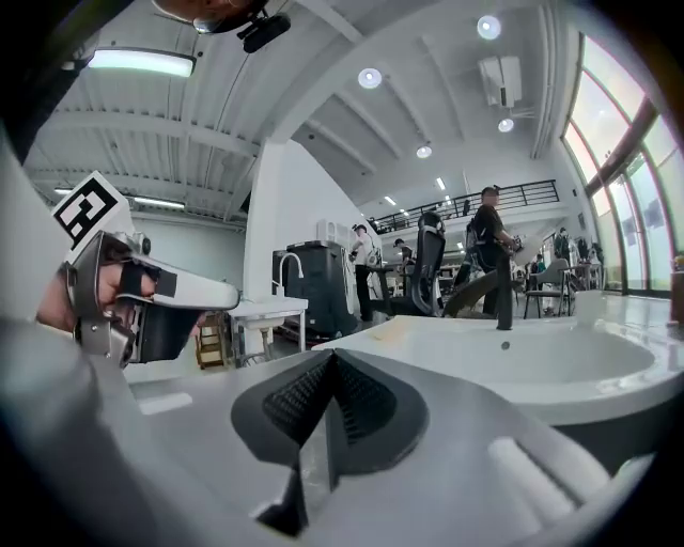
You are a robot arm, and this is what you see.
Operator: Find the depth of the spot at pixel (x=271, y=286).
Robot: Approximately 1567mm
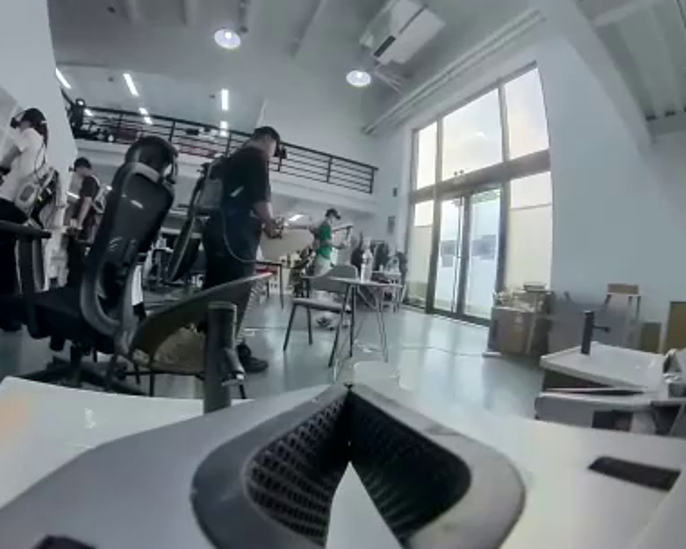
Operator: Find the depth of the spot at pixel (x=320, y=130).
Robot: Approximately 6083mm
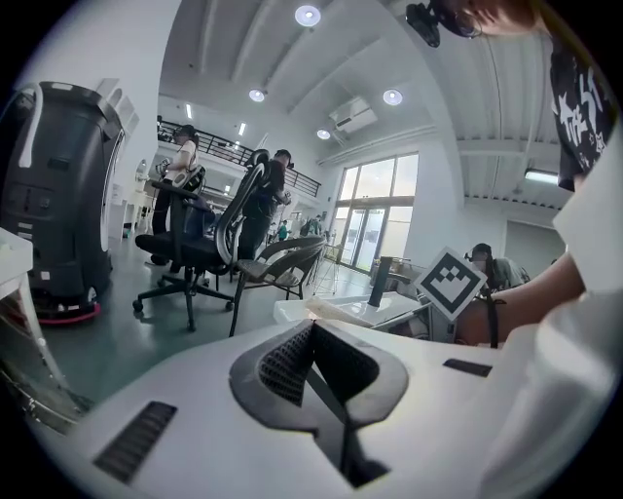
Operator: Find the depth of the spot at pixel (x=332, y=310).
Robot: Approximately 271mm
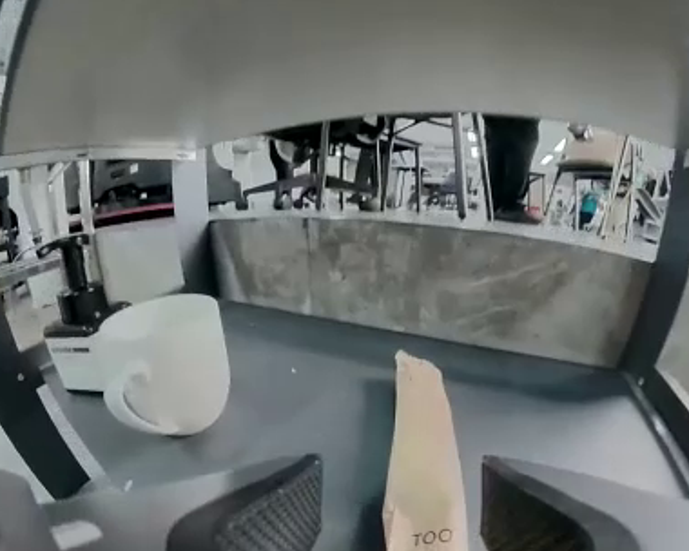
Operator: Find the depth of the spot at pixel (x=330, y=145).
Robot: Approximately 1160mm
